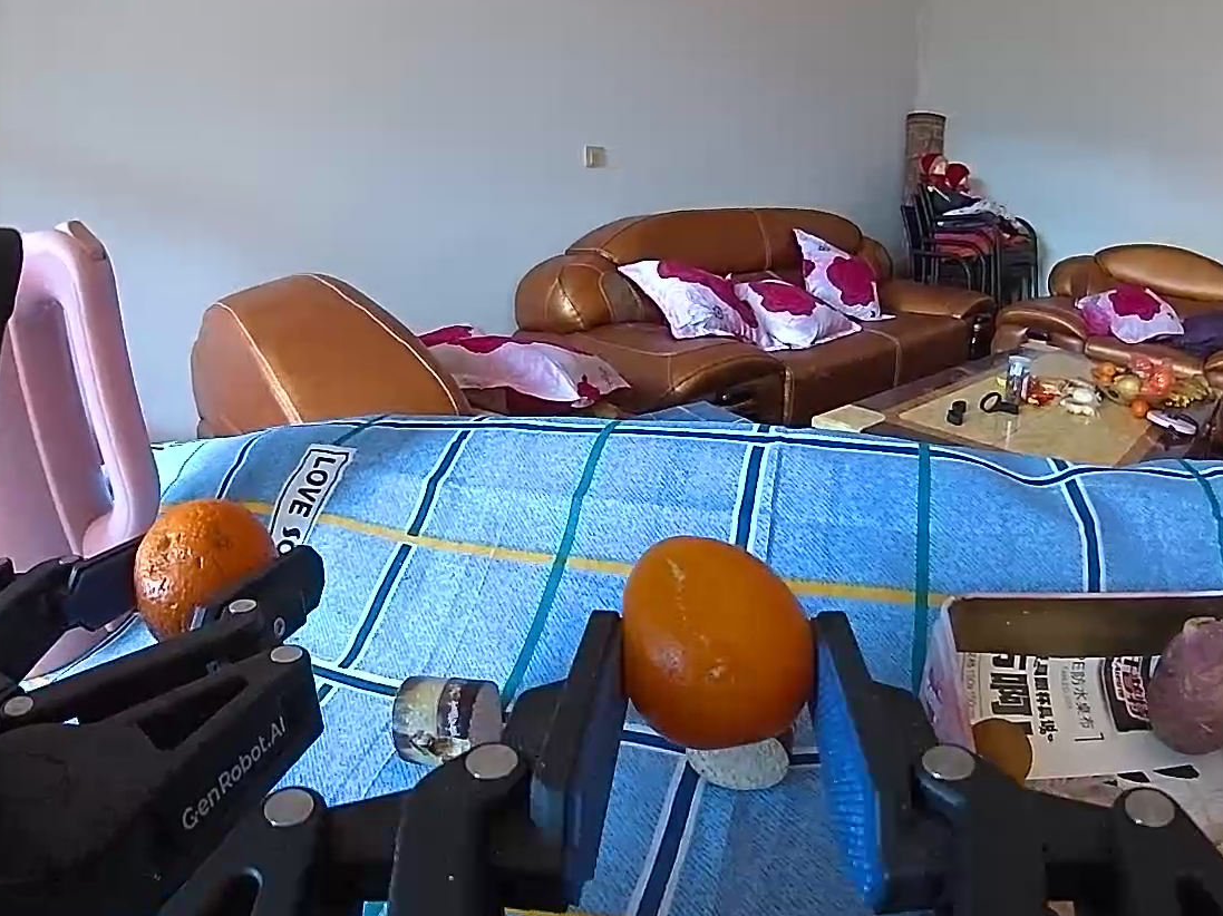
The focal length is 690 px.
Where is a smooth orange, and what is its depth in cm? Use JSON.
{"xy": [718, 643], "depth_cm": 10.4}
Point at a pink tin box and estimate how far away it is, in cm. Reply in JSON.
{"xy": [1071, 623], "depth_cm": 23.2}
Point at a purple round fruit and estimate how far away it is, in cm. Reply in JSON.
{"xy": [1207, 684], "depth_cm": 17.7}
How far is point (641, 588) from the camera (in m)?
0.113
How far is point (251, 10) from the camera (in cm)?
146.0
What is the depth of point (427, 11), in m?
1.896
